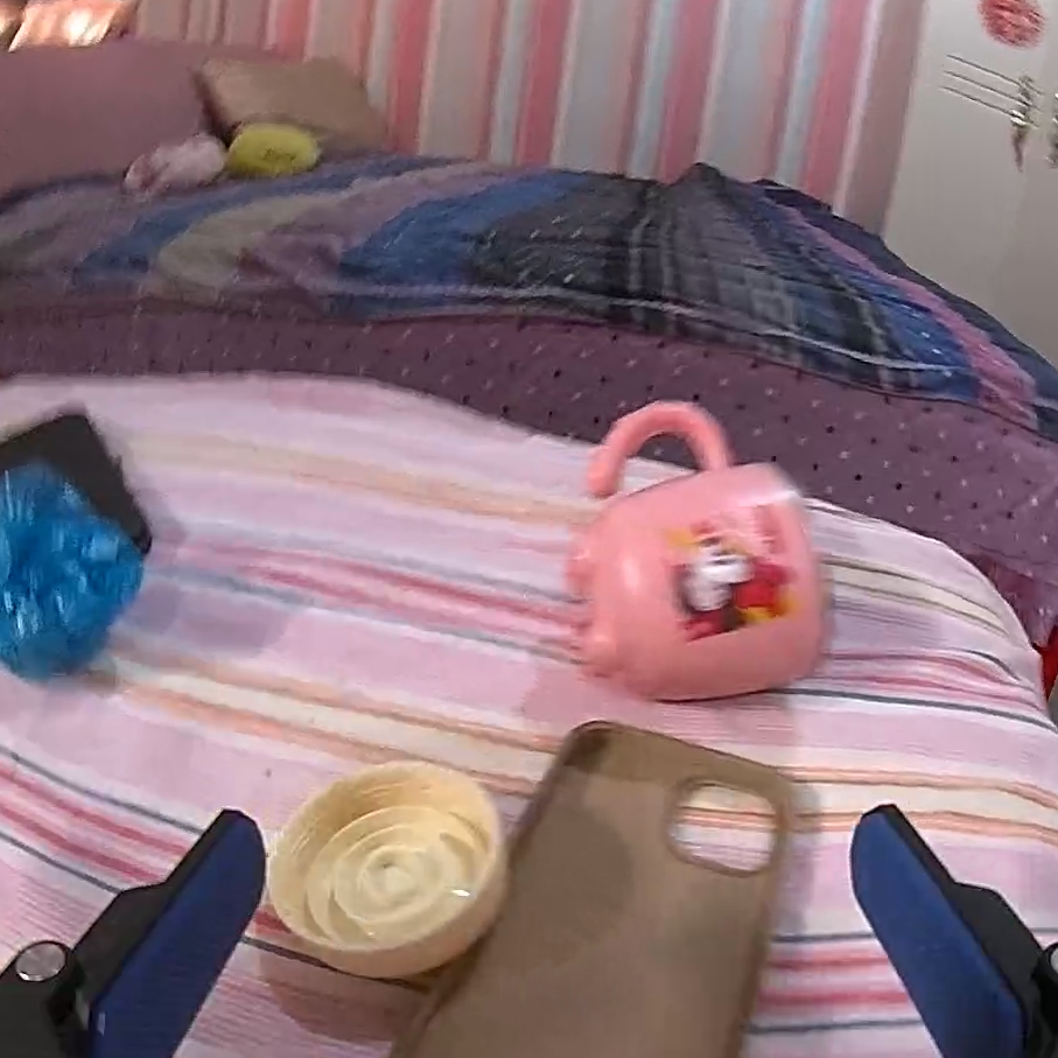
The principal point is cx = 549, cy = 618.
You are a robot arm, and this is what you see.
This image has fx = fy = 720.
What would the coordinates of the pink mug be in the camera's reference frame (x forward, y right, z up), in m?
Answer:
(0.214, 0.043, 0.008)
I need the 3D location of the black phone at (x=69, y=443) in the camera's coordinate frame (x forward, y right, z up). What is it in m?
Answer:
(0.312, -0.256, 0.083)
